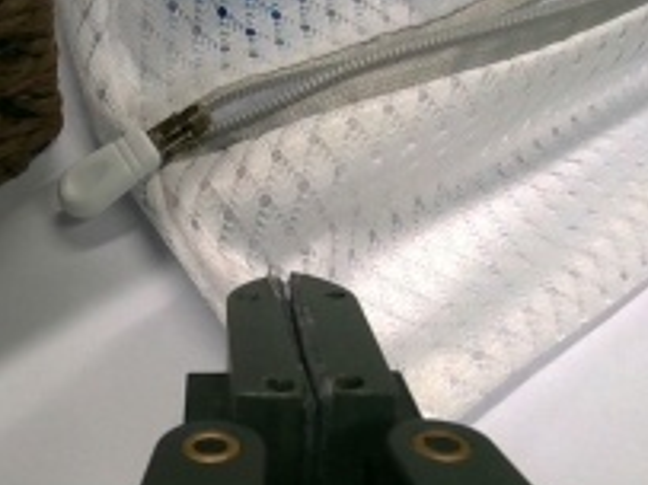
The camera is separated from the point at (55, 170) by 12.3cm.
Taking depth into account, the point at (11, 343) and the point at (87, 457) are 2.4cm apart.
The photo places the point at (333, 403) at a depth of 7.7cm.
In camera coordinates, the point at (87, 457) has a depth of 9.9cm.
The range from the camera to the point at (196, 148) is 12.3cm.
